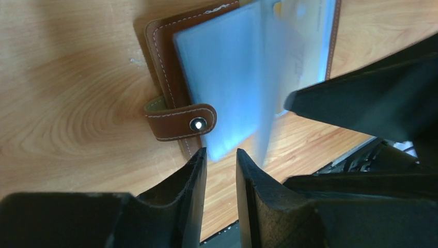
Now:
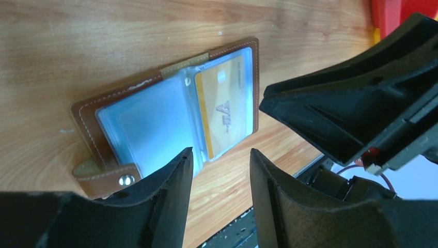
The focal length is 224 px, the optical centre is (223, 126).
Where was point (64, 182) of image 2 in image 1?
[133, 120]
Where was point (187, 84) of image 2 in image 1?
[264, 15]
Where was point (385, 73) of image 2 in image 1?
moved
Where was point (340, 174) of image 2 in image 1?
[407, 152]
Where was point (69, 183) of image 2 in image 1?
[139, 121]
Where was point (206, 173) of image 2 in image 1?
[268, 132]
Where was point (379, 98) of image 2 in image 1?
out of view
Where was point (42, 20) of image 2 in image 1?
out of view
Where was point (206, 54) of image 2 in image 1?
out of view
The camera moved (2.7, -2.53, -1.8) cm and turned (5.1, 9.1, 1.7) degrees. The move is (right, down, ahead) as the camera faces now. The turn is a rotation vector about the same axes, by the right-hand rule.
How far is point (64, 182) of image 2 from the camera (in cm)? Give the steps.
Match in image 1: (133, 120)
Lens distortion: small
Corrected for the turn = (133, 120) rotated by (-5.1, -9.1, -1.7) degrees = (88, 144)
Shift in y = 144 - 182 = -38 px
Pixels from centre = 144 - 126 = 18 px
Depth = (focal length * move down - pixels from centre * move ahead) / shift = (224 * (-2.53) - 18 * (-1.8)) / (-38) = (-566.72 - (-32.4)) / (-38) = -534.32 / (-38) = 14.1 cm
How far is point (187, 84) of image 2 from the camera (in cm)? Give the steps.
Match in image 1: (264, 15)
Lens distortion: small
Corrected for the turn = (264, 15) rotated by (-5.1, -9.1, -1.7) degrees = (224, 40)
Shift in y = 40 - 84 = -44 px
Pixels from centre = 40 - 126 = -86 px
Depth = (focal length * move down - pixels from centre * move ahead) / shift = (224 * (-2.53) - (-86) * (-1.8)) / (-44) = (-566.72 - 154.8) / (-44) = -721.52 / (-44) = 16.4 cm
